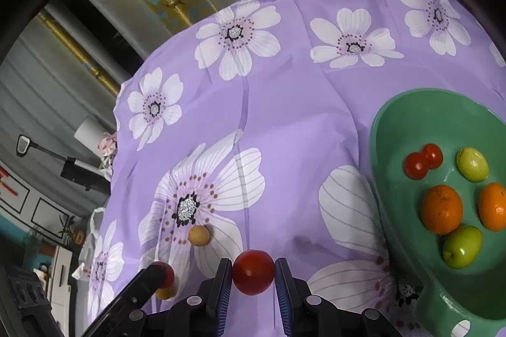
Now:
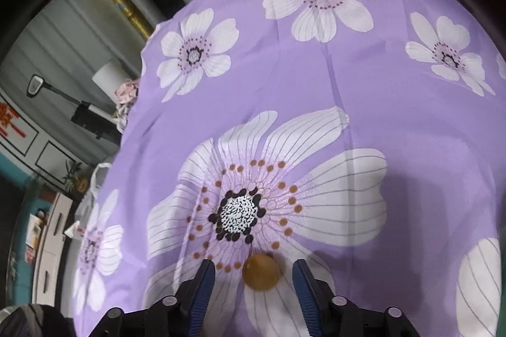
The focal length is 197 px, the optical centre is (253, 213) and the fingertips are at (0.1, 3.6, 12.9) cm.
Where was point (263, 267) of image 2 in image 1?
[201, 233]
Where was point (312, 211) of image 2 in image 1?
[223, 195]
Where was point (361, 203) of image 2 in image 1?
[249, 182]
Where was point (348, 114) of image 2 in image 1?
[244, 130]
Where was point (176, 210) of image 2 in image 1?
[153, 215]
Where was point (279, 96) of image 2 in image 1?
[209, 131]
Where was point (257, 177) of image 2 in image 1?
[193, 185]
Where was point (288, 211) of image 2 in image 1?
[210, 199]
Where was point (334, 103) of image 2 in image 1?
[238, 126]
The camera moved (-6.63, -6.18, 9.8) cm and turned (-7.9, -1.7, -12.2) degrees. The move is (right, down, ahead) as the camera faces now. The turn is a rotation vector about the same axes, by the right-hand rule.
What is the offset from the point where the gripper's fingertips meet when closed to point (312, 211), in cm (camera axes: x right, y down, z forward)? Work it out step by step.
Match in image 1: (223, 195)
Lens distortion: small
Without the rotation = (223, 195) rotated by (7.9, 1.7, 12.2) degrees = (236, 162)
Parallax in x = 236 − 312 = -76 px
Pixels from centre = 236 − 253 = -17 px
Depth = (focal length × move right − pixels from centre × move ahead) / parallax = (197 × (-6.63) − (-17) × 9.8) / (-76) = (-1306.11 − (-166.6)) / (-76) = -1139.51 / (-76) = 15.0 cm
Right of the camera = (x − centre x) × depth / focal length = (312 − 253) × 15.0 / 197 = 4.5 cm
Down from the camera = (y − centre y) × depth / focal length = (211 − 213) × 15.0 / 197 = -0.2 cm
From the fingertips = (right, down, depth) − fingertips = (4.5, -0.2, 15.0) − (0.1, 3.6, 12.9) = (4.4, -3.8, 2.1) cm
Between the fingers? no
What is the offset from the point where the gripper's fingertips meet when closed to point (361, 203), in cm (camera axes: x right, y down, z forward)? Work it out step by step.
Match in image 1: (249, 182)
Lens distortion: too large to triangulate
Depth by eye ≈ 12.8 cm
Right of the camera ≈ 7.8 cm
Down from the camera ≈ -0.7 cm
From the fingertips = (right, down, depth) − fingertips = (7.8, -0.7, 12.8) − (0.1, 3.6, 12.9) = (7.7, -4.3, -0.1) cm
Between the fingers? no
